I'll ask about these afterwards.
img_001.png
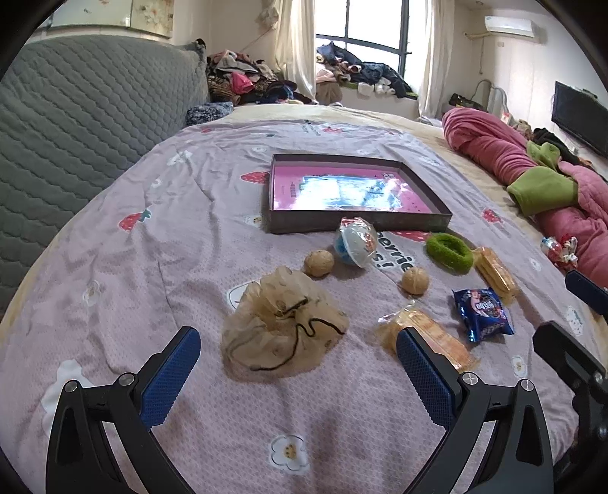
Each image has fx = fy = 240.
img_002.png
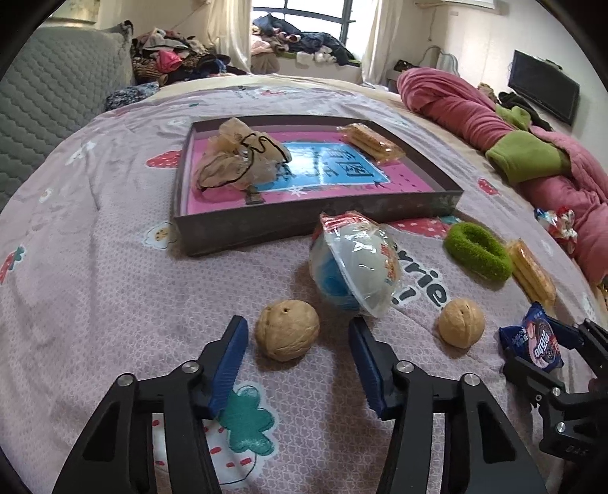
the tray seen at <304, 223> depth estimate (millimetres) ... 179
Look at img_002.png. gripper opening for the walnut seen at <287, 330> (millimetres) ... 33
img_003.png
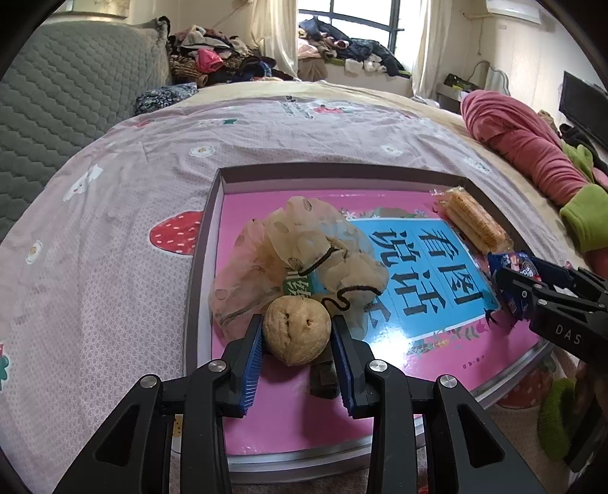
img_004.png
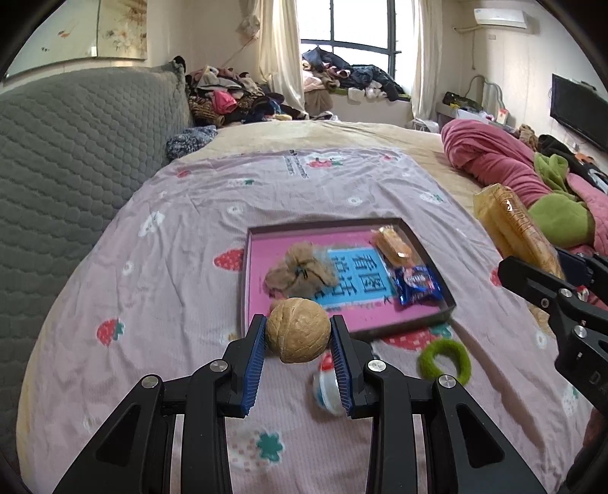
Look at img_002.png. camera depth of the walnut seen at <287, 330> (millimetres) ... 105
